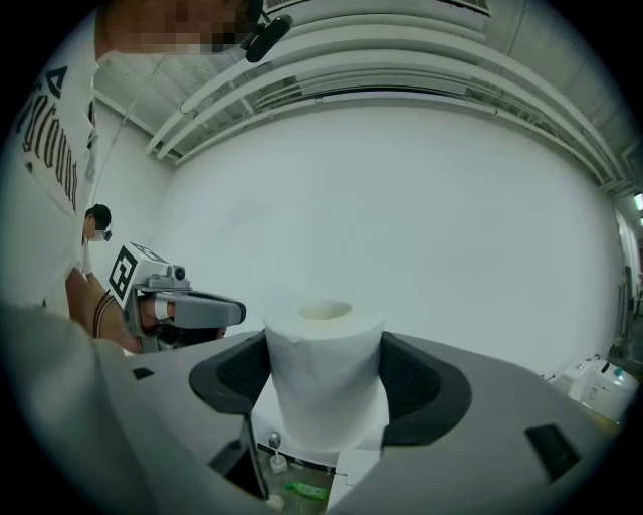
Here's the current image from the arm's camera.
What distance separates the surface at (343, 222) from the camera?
686 mm.

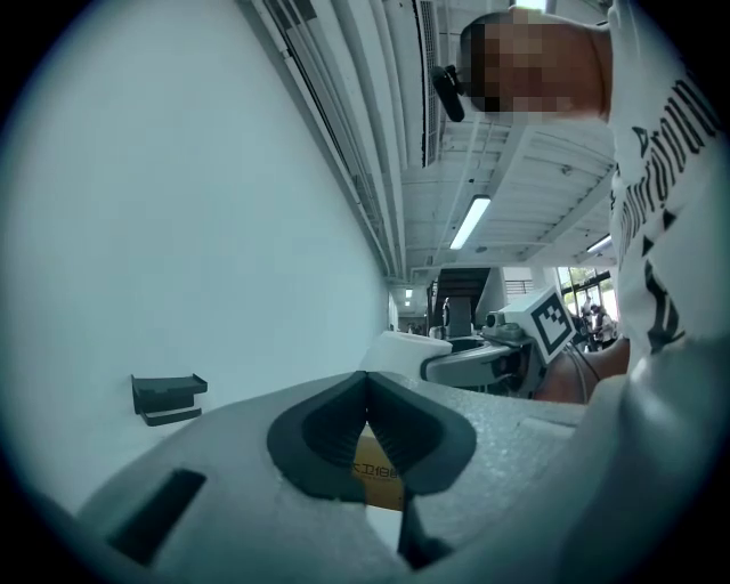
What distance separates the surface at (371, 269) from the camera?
2599 mm.

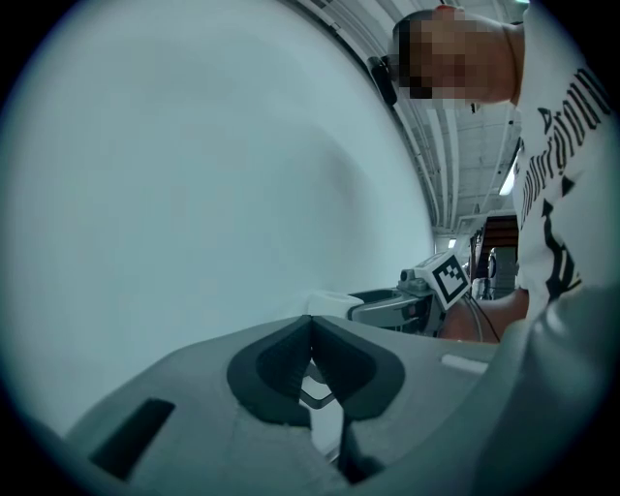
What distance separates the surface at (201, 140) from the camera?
136 mm.

